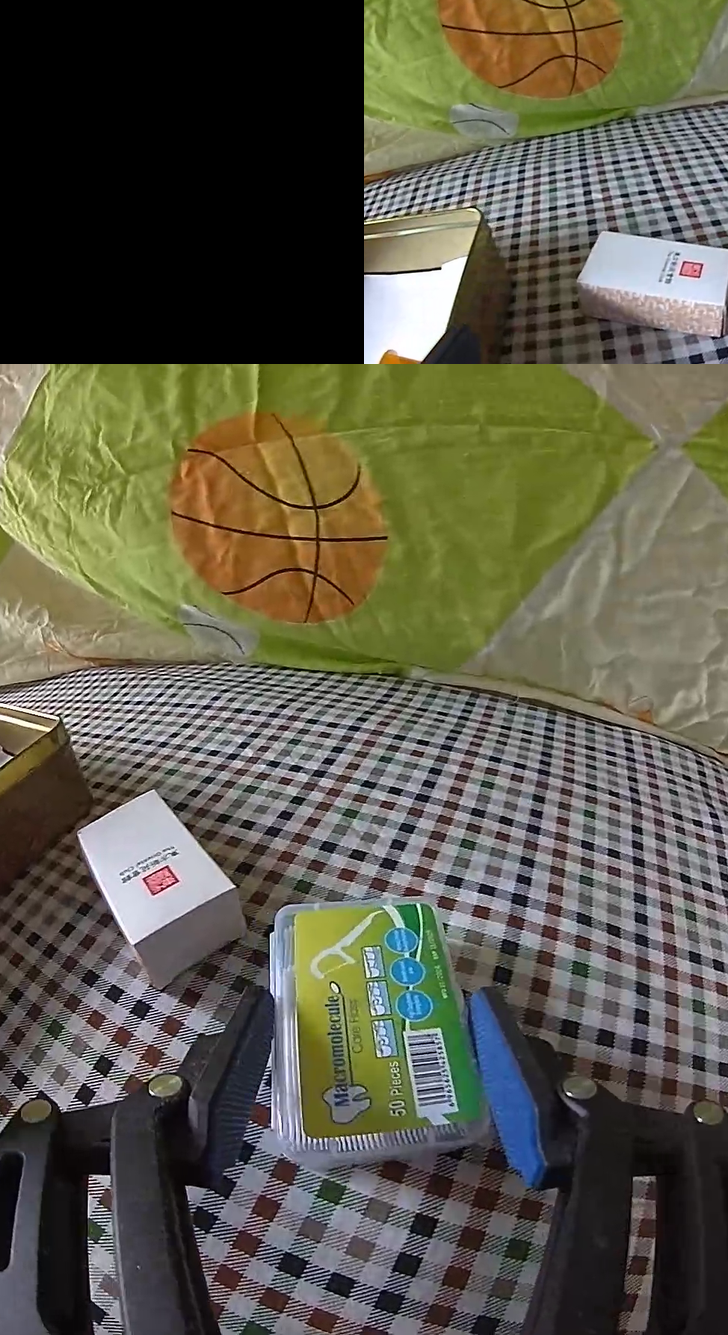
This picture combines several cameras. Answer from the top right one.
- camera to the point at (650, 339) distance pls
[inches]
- I'd say 6.8 inches.
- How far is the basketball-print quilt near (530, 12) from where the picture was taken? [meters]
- Approximately 0.303 meters.
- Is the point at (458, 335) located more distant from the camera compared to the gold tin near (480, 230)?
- no
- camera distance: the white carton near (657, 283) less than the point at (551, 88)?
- yes
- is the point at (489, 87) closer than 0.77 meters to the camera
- yes
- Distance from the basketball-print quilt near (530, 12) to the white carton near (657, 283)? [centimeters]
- Best guess: 24.3 centimeters.
